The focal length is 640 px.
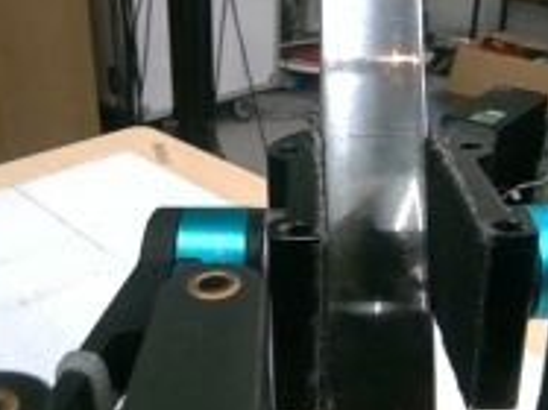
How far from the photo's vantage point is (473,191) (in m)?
0.084

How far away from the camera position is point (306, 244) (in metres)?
0.079

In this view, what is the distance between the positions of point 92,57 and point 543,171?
4.391 feet

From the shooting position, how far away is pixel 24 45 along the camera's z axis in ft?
5.814

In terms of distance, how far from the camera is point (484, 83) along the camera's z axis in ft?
8.226

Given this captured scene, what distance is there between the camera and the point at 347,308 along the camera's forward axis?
0.093m

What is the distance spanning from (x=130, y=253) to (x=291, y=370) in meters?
0.470

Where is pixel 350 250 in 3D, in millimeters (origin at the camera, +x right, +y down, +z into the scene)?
(11, 7, 95)

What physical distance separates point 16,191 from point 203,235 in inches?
23.72

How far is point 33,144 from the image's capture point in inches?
74.00

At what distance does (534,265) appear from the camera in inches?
2.96

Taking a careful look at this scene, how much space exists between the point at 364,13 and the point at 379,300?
0.047 meters

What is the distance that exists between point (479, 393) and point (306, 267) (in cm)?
2.7

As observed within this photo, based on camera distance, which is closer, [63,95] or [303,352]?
[303,352]

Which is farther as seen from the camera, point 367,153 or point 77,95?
point 77,95

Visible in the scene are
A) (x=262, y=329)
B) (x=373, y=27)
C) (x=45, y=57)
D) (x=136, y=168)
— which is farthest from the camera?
(x=45, y=57)

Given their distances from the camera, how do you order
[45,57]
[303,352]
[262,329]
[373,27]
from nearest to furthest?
1. [262,329]
2. [303,352]
3. [373,27]
4. [45,57]

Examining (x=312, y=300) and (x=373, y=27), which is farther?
(x=373, y=27)

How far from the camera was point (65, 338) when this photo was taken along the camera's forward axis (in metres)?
0.441

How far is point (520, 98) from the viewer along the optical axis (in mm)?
1775

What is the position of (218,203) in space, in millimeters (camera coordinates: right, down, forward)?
(-52, -2, 616)

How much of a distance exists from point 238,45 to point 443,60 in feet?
3.826

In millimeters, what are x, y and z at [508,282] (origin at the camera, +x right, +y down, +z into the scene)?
(28, 9, 75)
